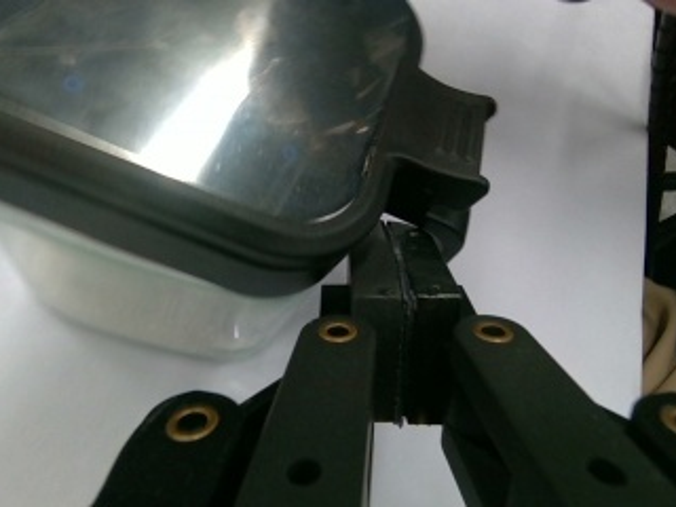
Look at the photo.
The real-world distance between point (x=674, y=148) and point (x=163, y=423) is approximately 150.7cm.
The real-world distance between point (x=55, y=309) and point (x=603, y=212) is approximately 24.3cm.
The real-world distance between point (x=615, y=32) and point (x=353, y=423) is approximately 35.9cm.
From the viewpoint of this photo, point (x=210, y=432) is 5.7cm away.
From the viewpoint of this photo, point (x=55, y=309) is 13.1cm away.
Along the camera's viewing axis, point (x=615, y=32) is 30.9cm out.
